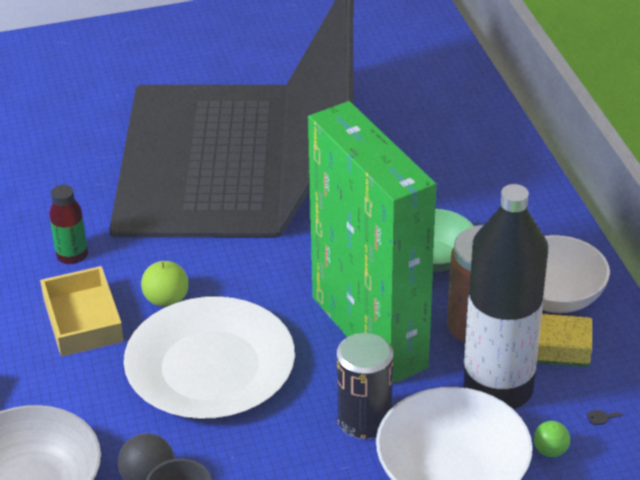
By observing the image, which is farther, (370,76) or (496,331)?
(370,76)

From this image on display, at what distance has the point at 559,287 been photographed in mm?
2077

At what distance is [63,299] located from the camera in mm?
2075

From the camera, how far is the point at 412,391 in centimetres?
194.3

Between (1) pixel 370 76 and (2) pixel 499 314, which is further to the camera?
(1) pixel 370 76

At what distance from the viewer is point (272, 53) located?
2.514 meters

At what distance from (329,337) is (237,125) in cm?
46.5

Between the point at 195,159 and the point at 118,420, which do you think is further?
the point at 195,159

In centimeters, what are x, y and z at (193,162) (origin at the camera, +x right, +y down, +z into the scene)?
(-18.5, -11.4, 228.0)

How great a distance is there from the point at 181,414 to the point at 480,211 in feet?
1.856

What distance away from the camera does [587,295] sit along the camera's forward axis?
2057mm

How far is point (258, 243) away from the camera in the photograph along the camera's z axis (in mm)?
2160

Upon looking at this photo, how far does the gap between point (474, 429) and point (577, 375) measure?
172 mm

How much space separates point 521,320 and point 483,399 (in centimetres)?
11.8

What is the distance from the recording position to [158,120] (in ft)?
7.746

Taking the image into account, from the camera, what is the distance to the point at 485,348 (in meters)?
1.855

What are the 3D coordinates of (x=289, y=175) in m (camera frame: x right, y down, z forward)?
(-0.043, -0.092, 2.208)
